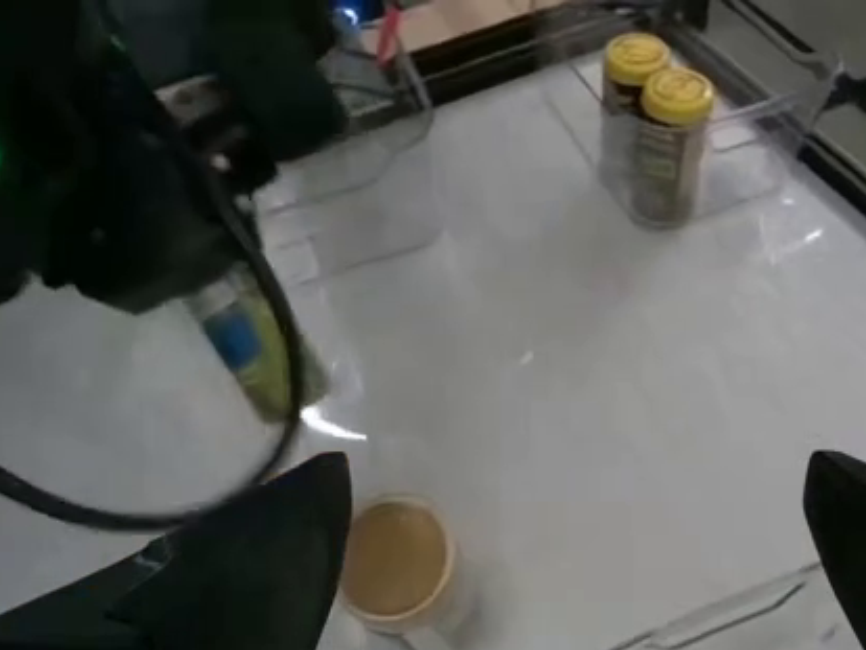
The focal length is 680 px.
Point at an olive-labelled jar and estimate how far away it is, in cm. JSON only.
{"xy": [680, 90], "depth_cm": 46.9}
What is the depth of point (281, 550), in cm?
8.1
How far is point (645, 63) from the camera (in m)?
0.489
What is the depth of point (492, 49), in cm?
70.6
